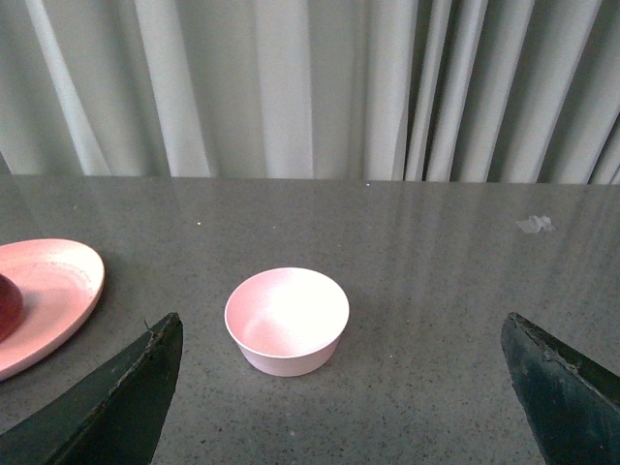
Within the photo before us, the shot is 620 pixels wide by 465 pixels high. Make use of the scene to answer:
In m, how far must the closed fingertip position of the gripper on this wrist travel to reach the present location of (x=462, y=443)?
0.28

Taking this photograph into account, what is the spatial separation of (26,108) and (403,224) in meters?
0.70

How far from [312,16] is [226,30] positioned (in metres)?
0.14

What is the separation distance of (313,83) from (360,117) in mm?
107

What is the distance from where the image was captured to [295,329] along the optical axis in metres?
0.41

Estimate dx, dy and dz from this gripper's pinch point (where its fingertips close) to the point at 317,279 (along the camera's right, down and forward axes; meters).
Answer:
(0.000, 0.024, 0.323)

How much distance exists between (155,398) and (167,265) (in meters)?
0.45

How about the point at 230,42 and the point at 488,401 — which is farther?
the point at 230,42

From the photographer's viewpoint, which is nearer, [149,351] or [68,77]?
[149,351]

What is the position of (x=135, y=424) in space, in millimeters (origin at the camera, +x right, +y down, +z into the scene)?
(-35, 38, 77)

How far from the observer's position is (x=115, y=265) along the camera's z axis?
1.662ft

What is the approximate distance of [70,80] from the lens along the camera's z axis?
0.63 metres

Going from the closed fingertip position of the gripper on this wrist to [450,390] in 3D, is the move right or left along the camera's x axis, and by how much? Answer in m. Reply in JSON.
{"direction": "right", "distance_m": 0.120}

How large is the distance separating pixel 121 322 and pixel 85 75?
0.45 m

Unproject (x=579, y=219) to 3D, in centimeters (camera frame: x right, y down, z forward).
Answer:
(42.5, -2.8, 60.3)

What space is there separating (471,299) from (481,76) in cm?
37.4

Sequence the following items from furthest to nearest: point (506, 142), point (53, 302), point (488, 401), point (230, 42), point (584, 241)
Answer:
point (506, 142)
point (230, 42)
point (584, 241)
point (53, 302)
point (488, 401)

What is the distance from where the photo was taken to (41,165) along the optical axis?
75.9 centimetres

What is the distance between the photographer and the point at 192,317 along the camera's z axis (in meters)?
0.43

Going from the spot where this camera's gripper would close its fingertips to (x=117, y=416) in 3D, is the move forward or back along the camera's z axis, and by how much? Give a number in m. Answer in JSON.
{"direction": "back", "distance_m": 0.029}

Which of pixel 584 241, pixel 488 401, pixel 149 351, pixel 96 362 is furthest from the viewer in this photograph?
pixel 584 241

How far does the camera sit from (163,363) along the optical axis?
3.41 inches

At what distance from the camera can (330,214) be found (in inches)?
24.38

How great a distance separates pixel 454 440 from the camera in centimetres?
31.0

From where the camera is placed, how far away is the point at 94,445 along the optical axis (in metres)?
0.07

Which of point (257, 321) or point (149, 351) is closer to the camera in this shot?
point (149, 351)

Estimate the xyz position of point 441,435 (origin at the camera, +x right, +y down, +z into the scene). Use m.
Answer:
(0.107, 0.163, 0.314)
